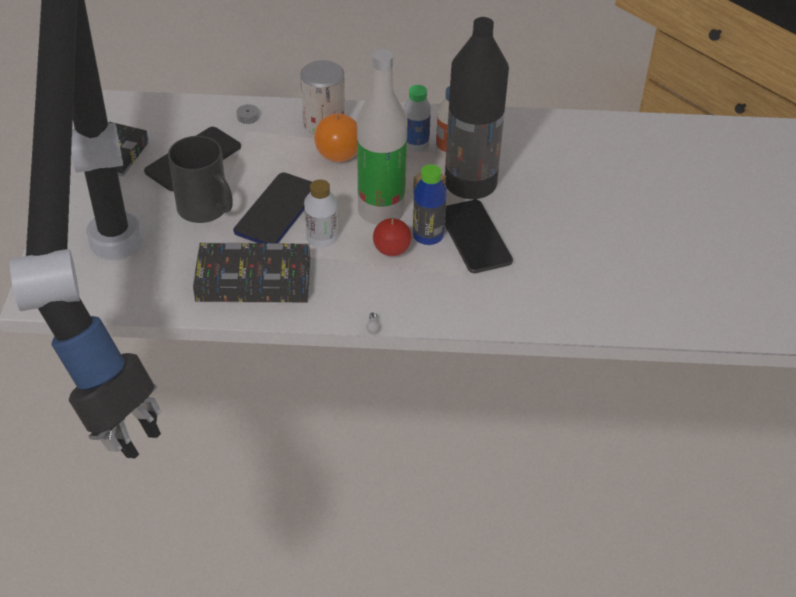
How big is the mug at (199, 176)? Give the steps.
Physical size: about 13.6 cm
Endpoints: (193, 136), (207, 221)
Apparent size = sqrt((207 - 193)^2 + (221 - 136)^2) = 86 px
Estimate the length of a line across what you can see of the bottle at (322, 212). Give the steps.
Physical size: about 4.9 cm
Endpoints: (305, 213), (336, 212)
Apparent size = sqrt((336 - 305)^2 + (213 - 212)^2) = 31 px
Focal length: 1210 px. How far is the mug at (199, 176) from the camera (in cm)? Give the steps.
Depth = focal length * physical size / apparent size = 1210 * 13.6 / 86 = 191.3 cm
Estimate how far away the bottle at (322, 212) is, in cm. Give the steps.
Depth = focal length * physical size / apparent size = 1210 * 4.9 / 31 = 191.3 cm
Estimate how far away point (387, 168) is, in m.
1.843
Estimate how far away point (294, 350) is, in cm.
288.2
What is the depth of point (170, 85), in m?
3.572
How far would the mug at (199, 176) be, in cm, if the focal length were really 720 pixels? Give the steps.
Depth = focal length * physical size / apparent size = 720 * 13.6 / 86 = 113.9 cm
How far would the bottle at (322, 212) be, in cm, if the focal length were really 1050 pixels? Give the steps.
Depth = focal length * physical size / apparent size = 1050 * 4.9 / 31 = 166.0 cm
